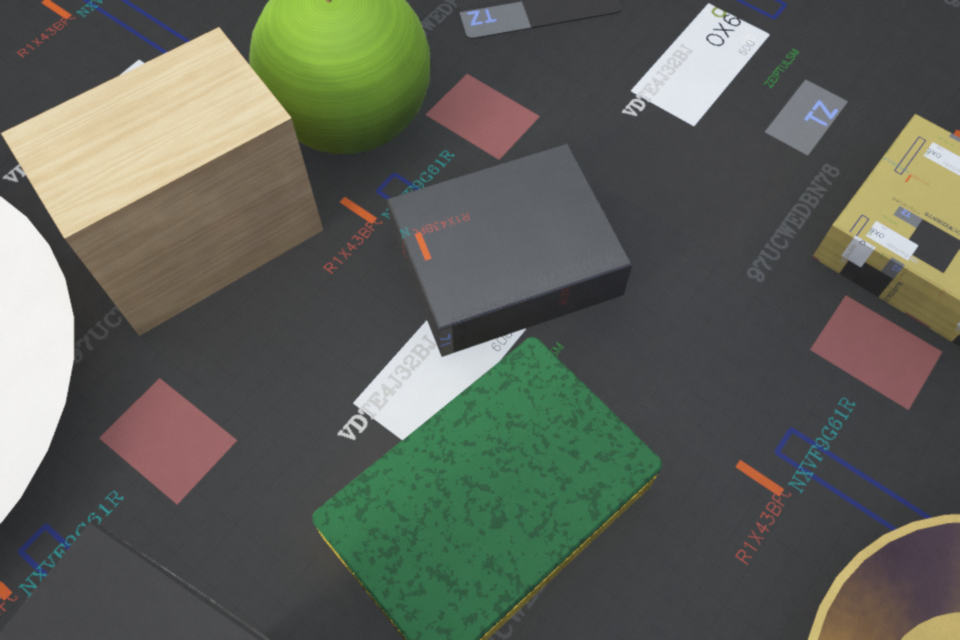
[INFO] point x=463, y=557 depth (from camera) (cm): 32
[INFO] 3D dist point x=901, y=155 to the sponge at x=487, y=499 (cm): 24
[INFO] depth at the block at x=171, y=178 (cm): 33
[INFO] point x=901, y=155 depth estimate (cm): 40
